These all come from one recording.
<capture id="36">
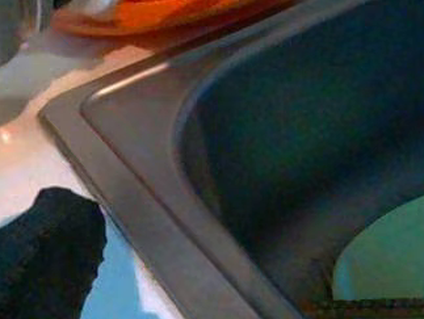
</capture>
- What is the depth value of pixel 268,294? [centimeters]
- 17.6 cm
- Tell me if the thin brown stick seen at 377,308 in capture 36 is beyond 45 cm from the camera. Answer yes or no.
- No
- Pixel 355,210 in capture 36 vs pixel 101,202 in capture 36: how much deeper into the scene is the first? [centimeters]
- 16.6 cm
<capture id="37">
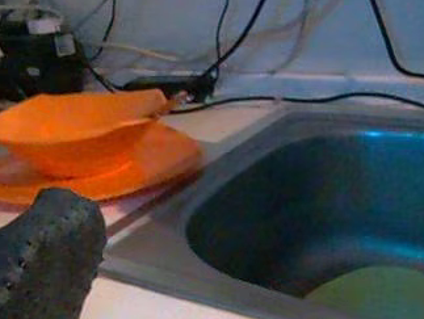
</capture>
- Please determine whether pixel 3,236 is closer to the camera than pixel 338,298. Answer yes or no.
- Yes
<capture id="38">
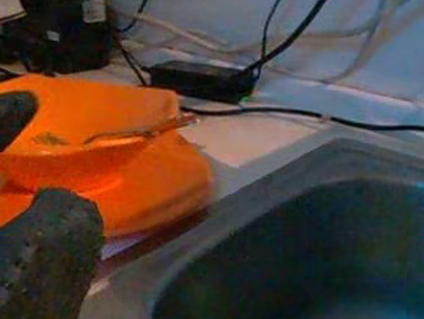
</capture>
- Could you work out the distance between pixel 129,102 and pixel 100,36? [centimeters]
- 33.0 cm
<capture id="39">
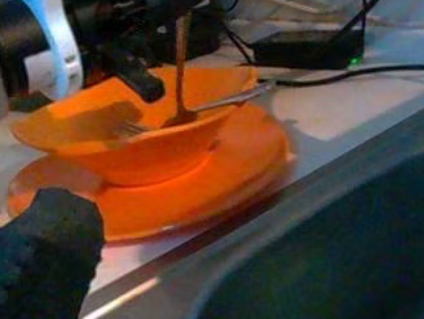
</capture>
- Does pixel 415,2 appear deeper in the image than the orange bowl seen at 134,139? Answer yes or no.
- Yes
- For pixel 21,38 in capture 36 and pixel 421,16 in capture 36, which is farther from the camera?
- Pixel 421,16 in capture 36
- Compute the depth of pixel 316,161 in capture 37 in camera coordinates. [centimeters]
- 61.4 cm
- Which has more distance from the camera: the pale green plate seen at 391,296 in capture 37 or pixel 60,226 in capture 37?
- The pale green plate seen at 391,296 in capture 37
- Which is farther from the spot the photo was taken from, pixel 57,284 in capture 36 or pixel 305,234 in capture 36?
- Pixel 305,234 in capture 36
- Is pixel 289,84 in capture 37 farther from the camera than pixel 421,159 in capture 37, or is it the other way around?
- Pixel 289,84 in capture 37
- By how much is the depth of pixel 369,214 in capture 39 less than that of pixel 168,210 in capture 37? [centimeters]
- 7.9 cm
